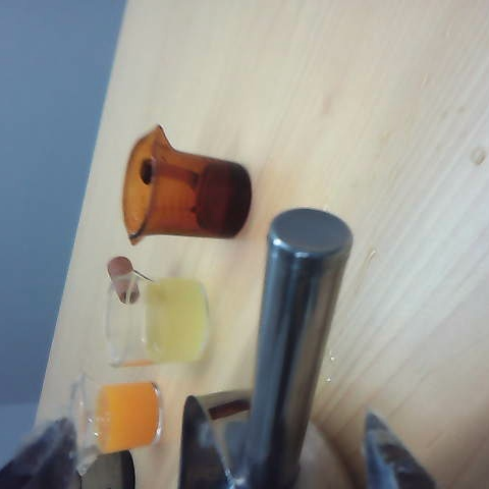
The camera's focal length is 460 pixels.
jaw tips to the ice scoop at x=283, y=336 forward along the gripper's pointing direction (centimeters):
1.8
gripper-frame in-plane TCP move to the ice scoop at x=283, y=336 (centimeters; positive means right and down):
(+1.3, -0.7)
